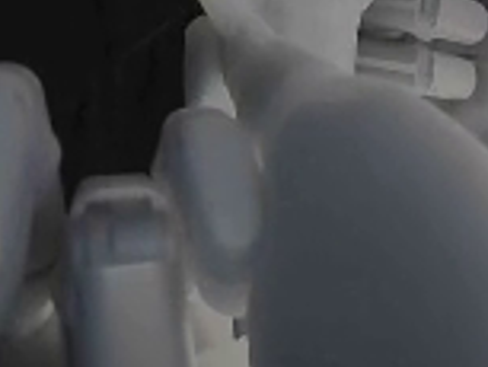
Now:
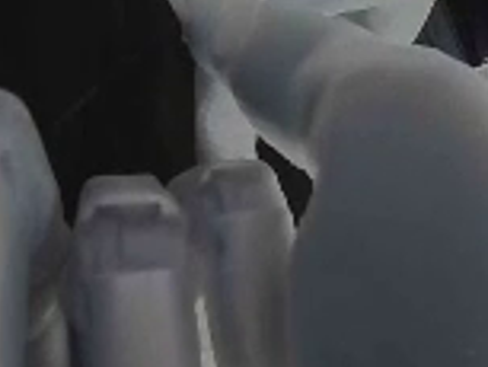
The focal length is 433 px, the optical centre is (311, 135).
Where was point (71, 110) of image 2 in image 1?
[136, 49]
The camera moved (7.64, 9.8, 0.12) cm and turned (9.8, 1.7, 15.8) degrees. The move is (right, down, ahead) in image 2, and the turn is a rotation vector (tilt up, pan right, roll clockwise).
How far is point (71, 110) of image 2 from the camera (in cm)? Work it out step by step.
Match in image 1: (136, 49)
Lens distortion: too large to triangulate
Estimated depth ~ 54.3 cm
